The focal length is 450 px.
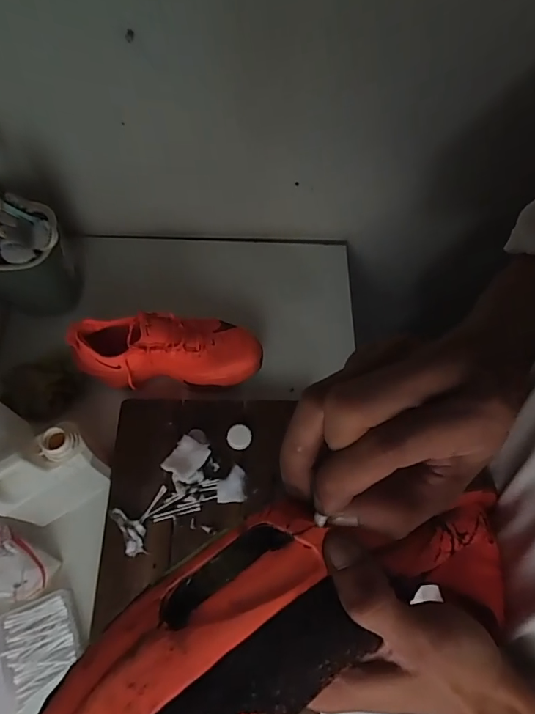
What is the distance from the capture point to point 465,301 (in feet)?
3.586

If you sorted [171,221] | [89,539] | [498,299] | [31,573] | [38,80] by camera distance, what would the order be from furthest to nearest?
[171,221] → [38,80] → [89,539] → [31,573] → [498,299]

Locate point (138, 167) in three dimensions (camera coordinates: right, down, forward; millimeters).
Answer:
(-235, -342, 848)

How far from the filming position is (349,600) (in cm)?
18.0

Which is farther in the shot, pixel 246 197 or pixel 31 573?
pixel 246 197

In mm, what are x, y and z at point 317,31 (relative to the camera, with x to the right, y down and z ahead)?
(59, -381, 554)

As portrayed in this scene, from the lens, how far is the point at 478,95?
68.7 centimetres

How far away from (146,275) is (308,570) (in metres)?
0.756

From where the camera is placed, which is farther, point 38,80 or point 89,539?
point 38,80

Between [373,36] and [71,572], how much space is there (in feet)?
2.611

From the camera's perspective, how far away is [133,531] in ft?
1.901

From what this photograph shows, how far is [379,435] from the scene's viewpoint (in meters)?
0.171

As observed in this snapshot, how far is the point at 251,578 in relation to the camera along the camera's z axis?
0.171 metres

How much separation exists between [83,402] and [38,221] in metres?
0.277

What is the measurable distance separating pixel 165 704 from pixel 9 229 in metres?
0.593

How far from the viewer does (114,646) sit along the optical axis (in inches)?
5.95

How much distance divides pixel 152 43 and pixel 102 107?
0.175 metres

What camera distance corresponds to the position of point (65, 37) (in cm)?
59.6

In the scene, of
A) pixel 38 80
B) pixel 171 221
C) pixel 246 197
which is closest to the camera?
pixel 38 80

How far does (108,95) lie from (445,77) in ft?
1.598

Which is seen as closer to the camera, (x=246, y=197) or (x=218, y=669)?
(x=218, y=669)

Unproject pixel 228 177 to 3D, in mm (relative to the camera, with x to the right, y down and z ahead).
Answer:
(-76, -348, 909)

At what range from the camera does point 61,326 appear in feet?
2.509
